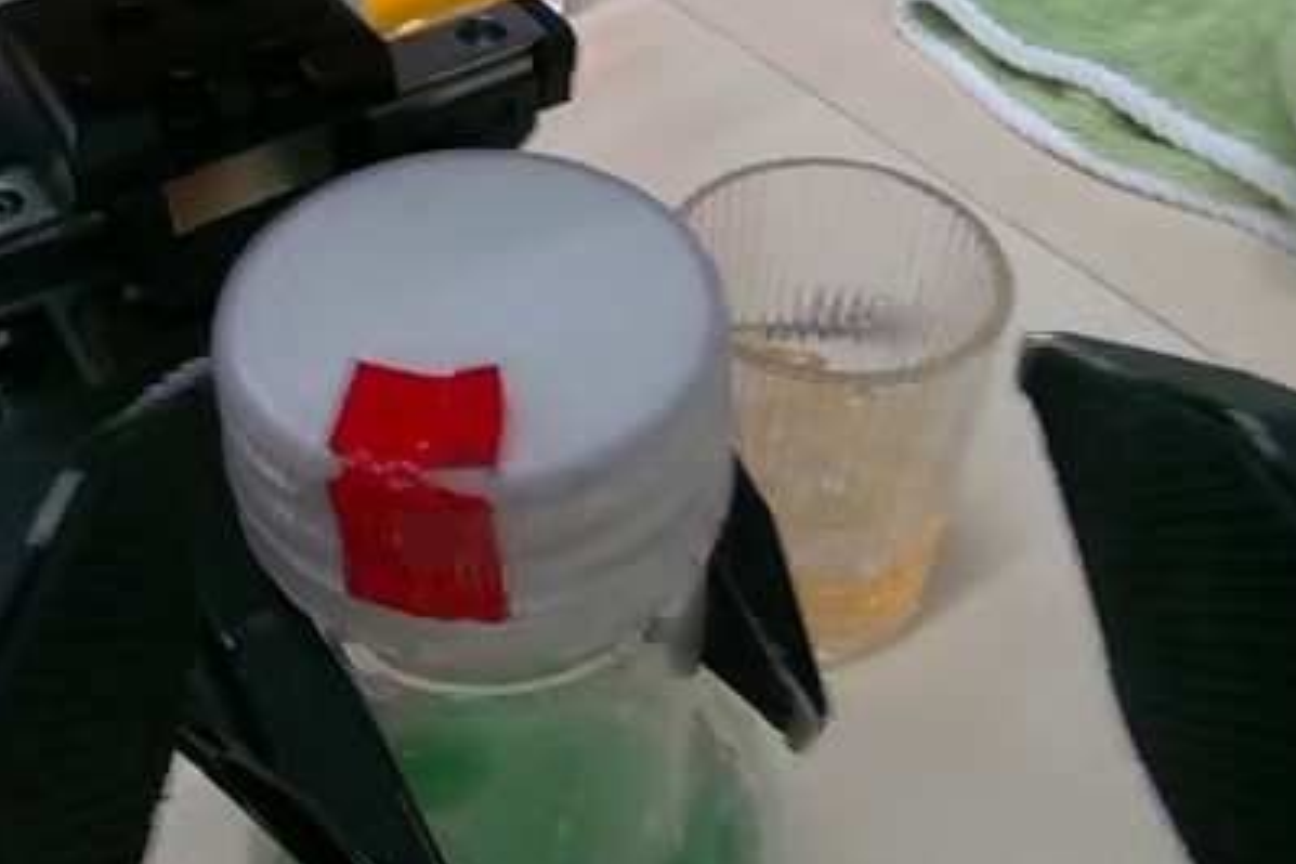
<question>width check, the cap @ 475,345 vs 3 inches: is it wider
Reply YES or NO.</question>
<answer>NO.</answer>
<question>Work out how far the cap @ 475,345 is from the camera's viewpoint. A rough figure will do. Tell me briefly.</question>
<answer>The depth of the cap @ 475,345 is 4 inches.</answer>
